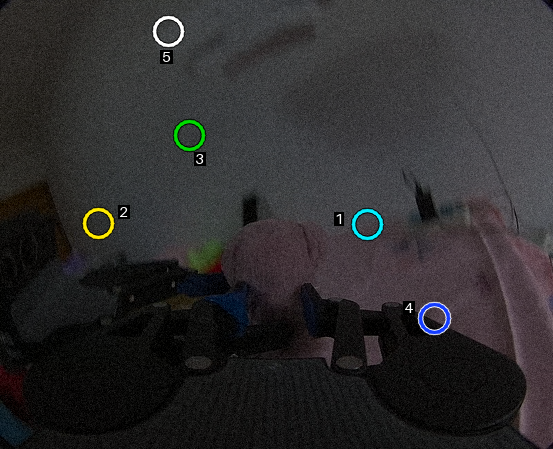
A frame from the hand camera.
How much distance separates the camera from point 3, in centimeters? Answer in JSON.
{"estimate_cm": 84.8}
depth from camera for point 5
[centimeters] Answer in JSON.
{"estimate_cm": 40.3}
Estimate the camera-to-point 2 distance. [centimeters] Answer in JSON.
{"estimate_cm": 143.2}
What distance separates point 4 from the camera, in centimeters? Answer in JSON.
{"estimate_cm": 29.9}
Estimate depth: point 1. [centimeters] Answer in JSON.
{"estimate_cm": 70.5}
